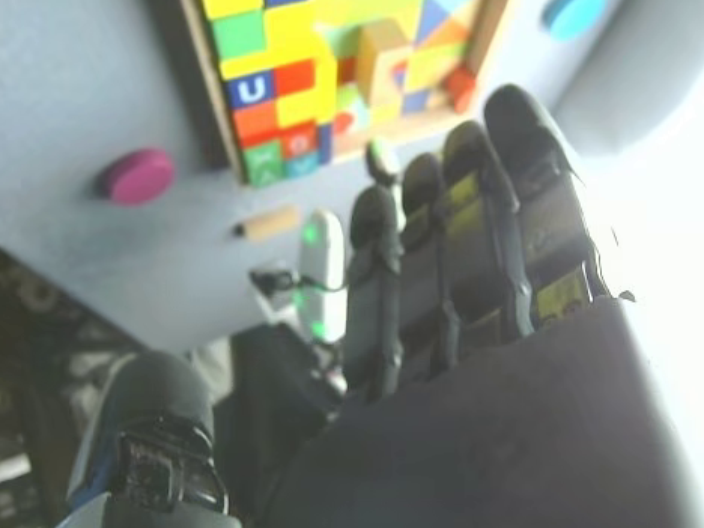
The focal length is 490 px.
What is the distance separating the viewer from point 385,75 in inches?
13.19

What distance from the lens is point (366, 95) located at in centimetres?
34.8

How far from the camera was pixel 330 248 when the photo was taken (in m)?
0.427

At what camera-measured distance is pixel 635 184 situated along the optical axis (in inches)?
23.28

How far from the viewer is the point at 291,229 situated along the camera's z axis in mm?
537

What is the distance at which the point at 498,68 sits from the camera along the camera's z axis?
0.446 m

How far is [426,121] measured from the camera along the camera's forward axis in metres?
0.426
